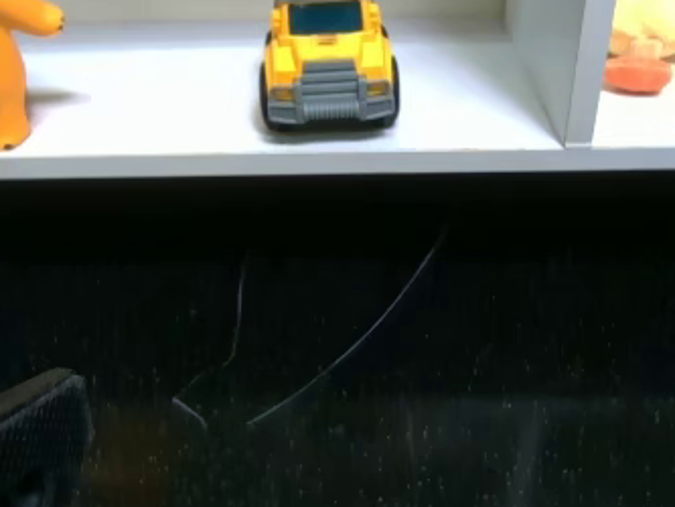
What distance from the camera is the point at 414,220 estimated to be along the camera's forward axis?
41.7 cm

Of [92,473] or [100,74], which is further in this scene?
[100,74]

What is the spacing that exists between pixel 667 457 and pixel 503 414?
0.068 m

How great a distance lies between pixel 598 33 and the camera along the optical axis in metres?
0.264

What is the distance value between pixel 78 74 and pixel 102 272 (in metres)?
0.117

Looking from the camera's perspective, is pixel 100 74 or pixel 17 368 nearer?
pixel 17 368

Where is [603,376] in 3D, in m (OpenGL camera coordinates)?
(0.124, -0.057, -0.303)

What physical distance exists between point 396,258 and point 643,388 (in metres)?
0.151

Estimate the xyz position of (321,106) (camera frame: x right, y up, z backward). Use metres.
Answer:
(-0.007, 0.063, -0.281)

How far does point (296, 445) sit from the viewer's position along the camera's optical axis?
0.931 ft

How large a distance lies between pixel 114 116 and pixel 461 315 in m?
0.205

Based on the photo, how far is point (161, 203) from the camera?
44.8cm

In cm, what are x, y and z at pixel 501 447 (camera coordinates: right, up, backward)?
(6.9, -8.1, -27.5)

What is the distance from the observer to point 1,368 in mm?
333

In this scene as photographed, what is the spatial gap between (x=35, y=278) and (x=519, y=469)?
0.944 ft

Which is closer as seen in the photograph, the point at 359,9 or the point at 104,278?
the point at 359,9

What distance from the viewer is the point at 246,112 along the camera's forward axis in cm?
33.2

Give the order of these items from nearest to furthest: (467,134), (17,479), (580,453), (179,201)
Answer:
(17,479) < (580,453) < (467,134) < (179,201)

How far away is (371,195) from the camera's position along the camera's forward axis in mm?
442

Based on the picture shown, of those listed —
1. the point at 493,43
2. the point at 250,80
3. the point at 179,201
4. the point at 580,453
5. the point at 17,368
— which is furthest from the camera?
the point at 179,201

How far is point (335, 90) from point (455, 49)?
14.0 centimetres

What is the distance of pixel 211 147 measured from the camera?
303 mm

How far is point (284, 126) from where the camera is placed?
0.293m
